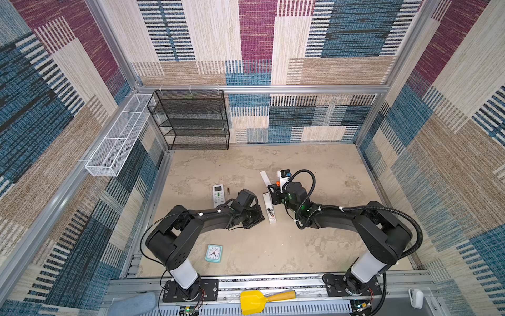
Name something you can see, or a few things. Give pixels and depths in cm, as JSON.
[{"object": "teal square clock", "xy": [213, 252], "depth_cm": 81.6}, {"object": "blue cloth", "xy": [134, 304], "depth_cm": 68.5}, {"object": "black wire mesh shelf", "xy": [187, 119], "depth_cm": 112.9}, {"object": "yellow plastic scoop", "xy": [252, 302], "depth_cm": 71.2}, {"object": "white wire mesh basket", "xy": [107, 161], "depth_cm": 70.9}, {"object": "white small device", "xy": [416, 296], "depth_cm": 70.4}]
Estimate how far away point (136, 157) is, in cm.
96.0
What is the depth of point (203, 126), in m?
1.168
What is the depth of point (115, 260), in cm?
79.9
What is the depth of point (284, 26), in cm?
78.5
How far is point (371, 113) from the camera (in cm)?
109.9
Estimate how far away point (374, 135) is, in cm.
112.2
